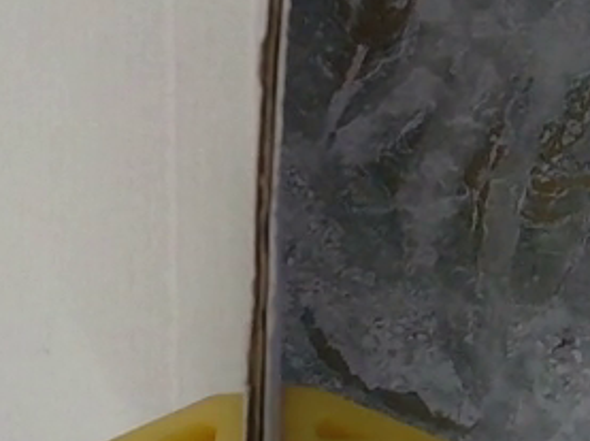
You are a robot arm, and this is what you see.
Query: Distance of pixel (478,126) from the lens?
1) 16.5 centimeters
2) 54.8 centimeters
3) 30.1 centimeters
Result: 1
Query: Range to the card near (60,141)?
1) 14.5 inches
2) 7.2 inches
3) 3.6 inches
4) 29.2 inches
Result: 2
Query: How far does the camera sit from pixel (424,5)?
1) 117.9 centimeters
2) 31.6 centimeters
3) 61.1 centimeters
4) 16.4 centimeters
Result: 4
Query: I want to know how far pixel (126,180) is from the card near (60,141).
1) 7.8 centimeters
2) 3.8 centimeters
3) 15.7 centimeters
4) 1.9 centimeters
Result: 4
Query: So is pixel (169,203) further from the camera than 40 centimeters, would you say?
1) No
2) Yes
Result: 1
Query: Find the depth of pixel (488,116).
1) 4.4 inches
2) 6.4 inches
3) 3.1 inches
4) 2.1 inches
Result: 2
